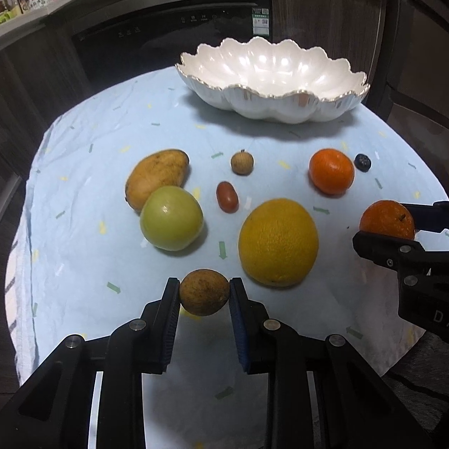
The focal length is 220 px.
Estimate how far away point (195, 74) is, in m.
0.267
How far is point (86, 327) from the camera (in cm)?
14.8
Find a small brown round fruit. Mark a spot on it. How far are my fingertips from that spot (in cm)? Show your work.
Where the fingertips would meet: pixel (203, 285), depth ≈ 13.1 cm
Small brown round fruit: pixel (204, 296), depth ≈ 10.3 cm
Forward = object depth - fingertip depth = 10.3 - 13.1 = -2.8 cm
Right of the fingertips ≈ 0.0 cm
Down from the fingertips ≈ -0.2 cm
Straight-line distance = √(forward² + right² + down²) = √((-2.8)² + 0.0² + (-0.2)²) = 2.8 cm
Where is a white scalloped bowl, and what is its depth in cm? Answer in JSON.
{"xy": [278, 104], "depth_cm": 18.7}
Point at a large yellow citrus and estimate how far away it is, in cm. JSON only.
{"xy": [278, 241], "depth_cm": 11.8}
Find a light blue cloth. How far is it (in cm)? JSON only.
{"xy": [93, 147], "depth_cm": 26.6}
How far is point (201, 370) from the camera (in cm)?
12.6
